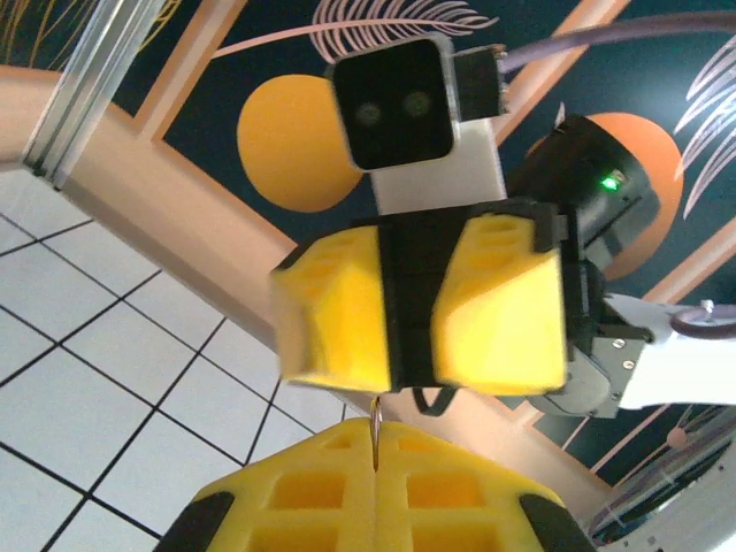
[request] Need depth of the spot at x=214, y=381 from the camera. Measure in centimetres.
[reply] Somewhere near 49.1 cm.
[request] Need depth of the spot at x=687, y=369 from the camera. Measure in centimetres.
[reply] Somewhere near 27.0 cm.
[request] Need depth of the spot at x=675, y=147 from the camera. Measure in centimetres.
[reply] Somewhere near 57.7 cm.
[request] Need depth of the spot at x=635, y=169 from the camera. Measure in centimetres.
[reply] Somewhere near 21.9 cm.
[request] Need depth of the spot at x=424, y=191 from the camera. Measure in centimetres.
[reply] Somewhere near 18.0 cm.
